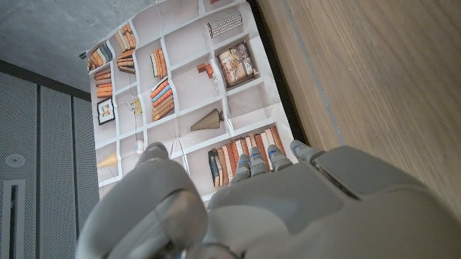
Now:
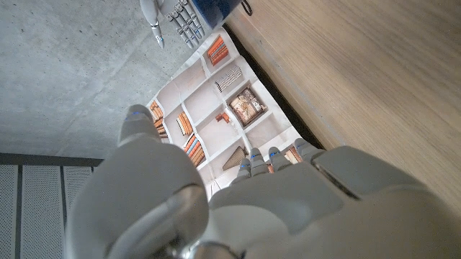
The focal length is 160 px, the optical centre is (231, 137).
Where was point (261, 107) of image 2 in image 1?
[252, 71]
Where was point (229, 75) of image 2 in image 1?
[226, 20]
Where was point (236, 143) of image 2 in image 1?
[213, 104]
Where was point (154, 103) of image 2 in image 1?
[127, 27]
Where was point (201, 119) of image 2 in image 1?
[180, 64]
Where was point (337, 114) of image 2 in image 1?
[350, 82]
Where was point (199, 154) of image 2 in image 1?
[168, 104]
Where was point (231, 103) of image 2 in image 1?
[220, 56]
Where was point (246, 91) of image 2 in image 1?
[241, 45]
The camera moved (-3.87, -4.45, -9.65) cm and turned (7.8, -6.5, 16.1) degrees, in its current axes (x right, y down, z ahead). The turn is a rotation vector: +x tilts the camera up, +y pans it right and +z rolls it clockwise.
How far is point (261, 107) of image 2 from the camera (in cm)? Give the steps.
Same point in image 1: (252, 71)
Lens distortion: small, but non-square pixels can throw off triangulation
Estimated depth ≈ 68.9 cm
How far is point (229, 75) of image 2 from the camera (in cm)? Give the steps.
Same point in image 1: (226, 20)
Lens distortion: small, but non-square pixels can throw off triangulation
Estimated depth ≈ 77.6 cm
